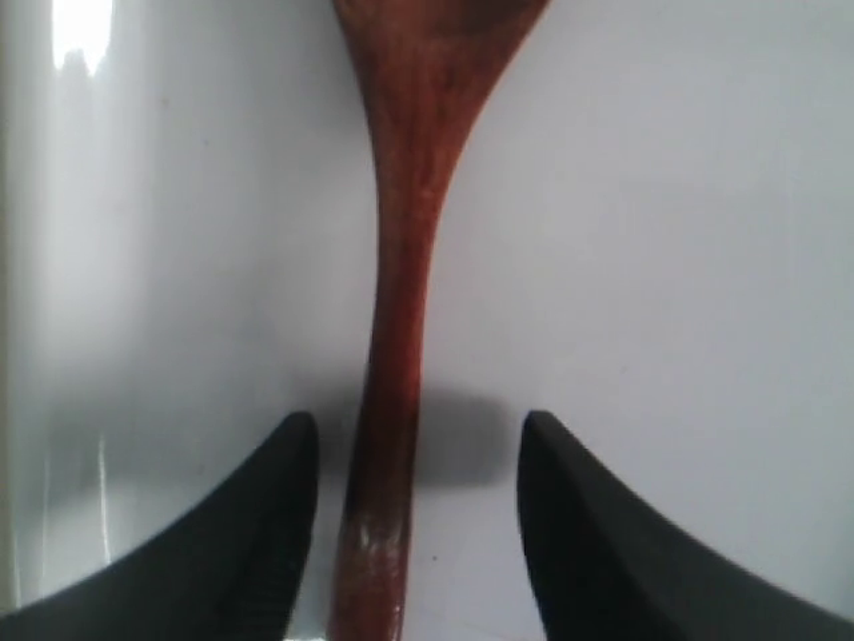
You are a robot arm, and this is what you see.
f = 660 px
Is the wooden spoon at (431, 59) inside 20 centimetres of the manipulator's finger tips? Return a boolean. true
